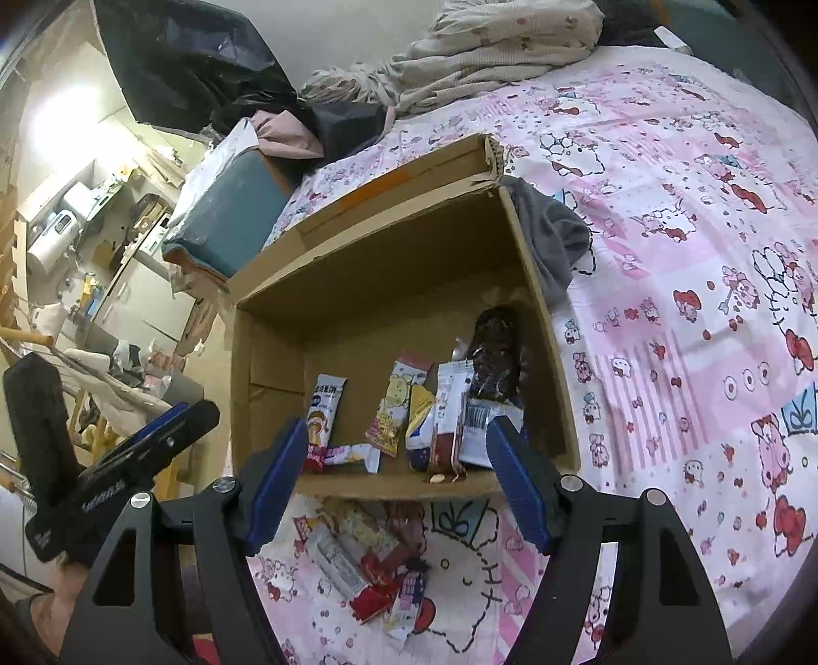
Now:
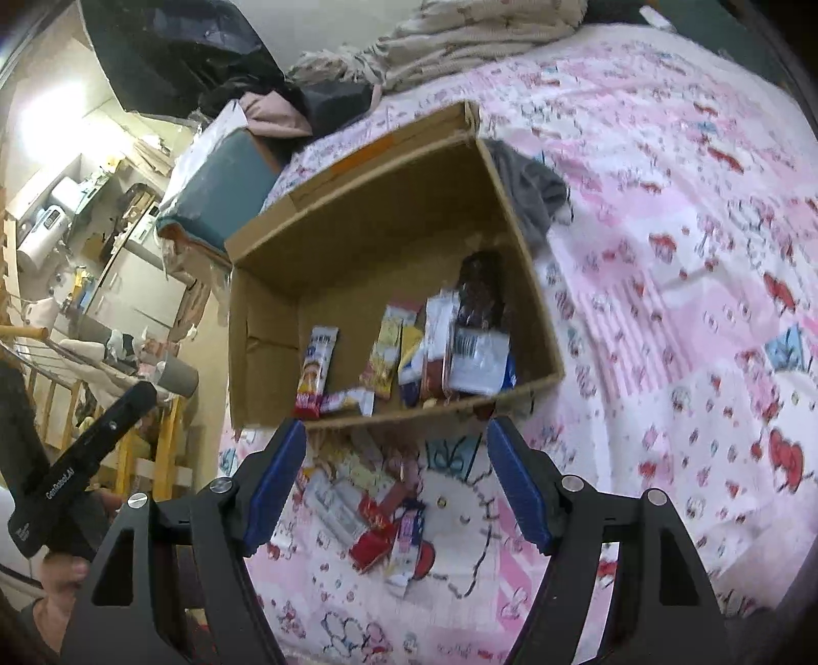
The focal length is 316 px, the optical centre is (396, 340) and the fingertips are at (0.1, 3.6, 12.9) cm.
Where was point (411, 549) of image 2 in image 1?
[412, 606]
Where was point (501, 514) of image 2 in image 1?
[503, 578]
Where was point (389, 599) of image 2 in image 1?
[389, 650]
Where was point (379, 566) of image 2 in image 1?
[379, 618]
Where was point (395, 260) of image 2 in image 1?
[407, 309]
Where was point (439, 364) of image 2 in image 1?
[449, 438]
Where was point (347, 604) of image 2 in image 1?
[346, 650]
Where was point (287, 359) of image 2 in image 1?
[291, 406]
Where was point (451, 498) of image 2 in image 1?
[454, 560]
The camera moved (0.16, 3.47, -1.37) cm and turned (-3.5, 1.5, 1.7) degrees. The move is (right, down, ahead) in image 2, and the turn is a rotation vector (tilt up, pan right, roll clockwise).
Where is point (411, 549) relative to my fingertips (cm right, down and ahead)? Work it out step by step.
In image 1: (412, 606)
Lens distortion: too large to triangulate
Estimated depth ≈ 21.2 cm
Right of the camera ≈ 1.2 cm
Down from the camera ≈ 16.6 cm
From the fingertips = (right, down, depth) - fingertips = (1.2, 16.6, 21.2) - (0.1, 3.6, 12.9) = (1.1, 13.0, 8.3) cm
Is that point where the fingertips would close? no
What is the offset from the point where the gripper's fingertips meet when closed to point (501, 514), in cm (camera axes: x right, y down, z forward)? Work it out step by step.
In image 1: (503, 578)
Lens distortion: too large to triangulate
Estimated depth ≈ 20.3 cm
Right of the camera ≈ 7.9 cm
Down from the camera ≈ 13.2 cm
From the fingertips = (right, down, depth) - fingertips = (7.9, 13.2, 20.3) - (0.1, 3.6, 12.9) = (7.8, 9.6, 7.4) cm
Is that point where the fingertips would close? no
